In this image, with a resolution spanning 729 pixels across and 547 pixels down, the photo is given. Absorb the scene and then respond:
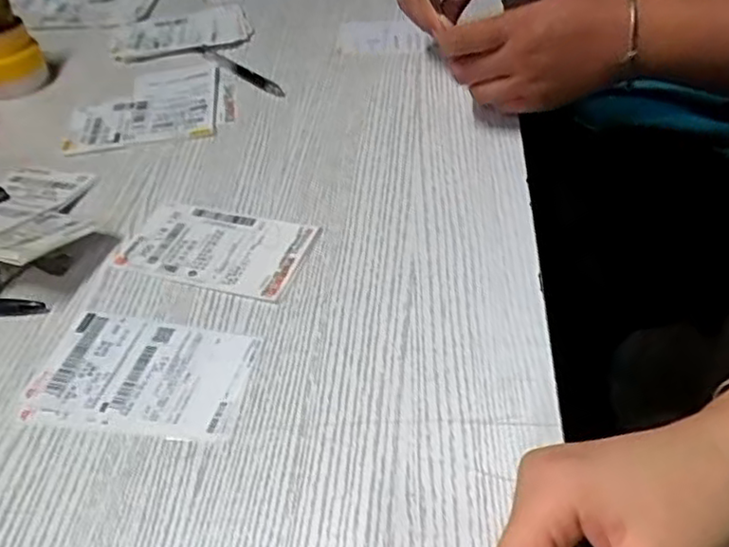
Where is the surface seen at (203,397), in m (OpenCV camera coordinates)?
(-0.093, 0.072, 0.392)

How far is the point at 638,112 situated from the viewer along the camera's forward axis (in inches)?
24.73

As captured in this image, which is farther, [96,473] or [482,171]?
[482,171]

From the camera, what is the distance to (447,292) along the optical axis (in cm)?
43.7

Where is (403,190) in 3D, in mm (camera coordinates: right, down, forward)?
(30, -64, 516)

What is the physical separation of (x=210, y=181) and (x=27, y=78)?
0.26m

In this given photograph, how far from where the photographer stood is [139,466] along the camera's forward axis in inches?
14.31

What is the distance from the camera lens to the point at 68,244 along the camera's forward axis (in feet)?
1.52

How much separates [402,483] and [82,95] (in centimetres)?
49.4

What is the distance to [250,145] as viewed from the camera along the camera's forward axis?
1.887 ft

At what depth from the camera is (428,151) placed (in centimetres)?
55.4

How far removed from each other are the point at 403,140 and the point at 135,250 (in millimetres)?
234

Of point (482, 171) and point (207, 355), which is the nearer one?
point (207, 355)

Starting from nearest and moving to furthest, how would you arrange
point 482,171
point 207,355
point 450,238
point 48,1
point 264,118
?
point 207,355 < point 450,238 < point 482,171 < point 264,118 < point 48,1

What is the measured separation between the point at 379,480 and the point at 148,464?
0.12 meters

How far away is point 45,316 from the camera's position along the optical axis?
0.45 metres

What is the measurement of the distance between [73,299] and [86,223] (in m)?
0.07

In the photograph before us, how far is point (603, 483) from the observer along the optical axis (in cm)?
24.3

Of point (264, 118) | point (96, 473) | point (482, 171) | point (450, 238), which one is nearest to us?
point (96, 473)

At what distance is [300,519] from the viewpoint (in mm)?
337

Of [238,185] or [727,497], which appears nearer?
[727,497]

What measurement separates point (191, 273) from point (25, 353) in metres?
0.11

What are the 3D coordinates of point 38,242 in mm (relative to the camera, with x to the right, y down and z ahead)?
(-216, -21, 452)
